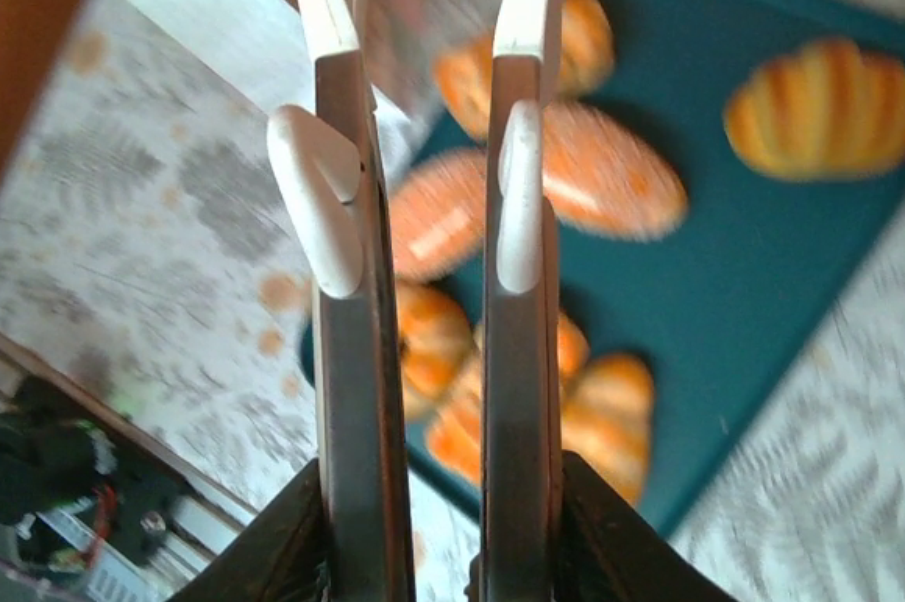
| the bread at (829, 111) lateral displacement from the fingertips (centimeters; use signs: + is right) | +20.0 |
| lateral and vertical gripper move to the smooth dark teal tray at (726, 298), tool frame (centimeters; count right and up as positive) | +16.8, -9.6 |
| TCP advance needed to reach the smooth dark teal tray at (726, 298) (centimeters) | 23.8 |
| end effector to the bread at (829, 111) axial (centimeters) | 24.3 |
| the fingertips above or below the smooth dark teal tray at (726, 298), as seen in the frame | below |
